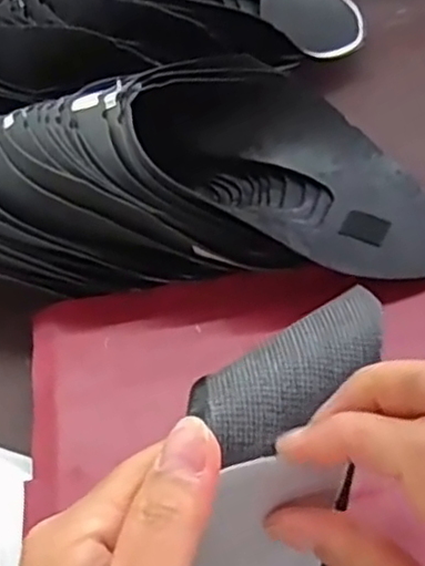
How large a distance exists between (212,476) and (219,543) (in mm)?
48

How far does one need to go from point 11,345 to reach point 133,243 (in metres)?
0.108

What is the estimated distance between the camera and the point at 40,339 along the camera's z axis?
0.457 meters

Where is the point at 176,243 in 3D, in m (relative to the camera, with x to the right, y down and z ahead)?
(-0.022, -0.025, 0.453)

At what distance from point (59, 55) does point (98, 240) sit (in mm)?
216

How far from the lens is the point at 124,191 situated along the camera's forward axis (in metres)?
0.453

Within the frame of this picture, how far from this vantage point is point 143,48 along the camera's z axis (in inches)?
23.44

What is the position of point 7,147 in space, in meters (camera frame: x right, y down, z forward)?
(-0.135, -0.088, 0.474)

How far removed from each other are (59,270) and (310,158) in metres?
0.209

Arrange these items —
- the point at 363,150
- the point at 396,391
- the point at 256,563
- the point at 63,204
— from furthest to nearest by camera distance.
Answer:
the point at 363,150 → the point at 63,204 → the point at 256,563 → the point at 396,391

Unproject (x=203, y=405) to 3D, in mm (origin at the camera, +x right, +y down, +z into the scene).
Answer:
(-3, 36, 210)

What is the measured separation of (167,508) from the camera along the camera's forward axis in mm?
179

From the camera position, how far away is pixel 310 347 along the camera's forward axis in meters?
0.229

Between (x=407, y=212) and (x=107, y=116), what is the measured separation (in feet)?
0.711

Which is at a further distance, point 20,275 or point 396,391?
point 20,275

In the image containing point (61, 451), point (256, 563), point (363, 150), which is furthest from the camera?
point (363, 150)

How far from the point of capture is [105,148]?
1.520ft

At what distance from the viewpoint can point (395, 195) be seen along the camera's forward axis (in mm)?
522

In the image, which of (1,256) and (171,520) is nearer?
(171,520)

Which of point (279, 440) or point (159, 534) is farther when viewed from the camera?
point (279, 440)

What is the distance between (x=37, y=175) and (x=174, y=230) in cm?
9.5

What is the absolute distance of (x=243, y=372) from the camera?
0.724ft

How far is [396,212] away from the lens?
0.512m
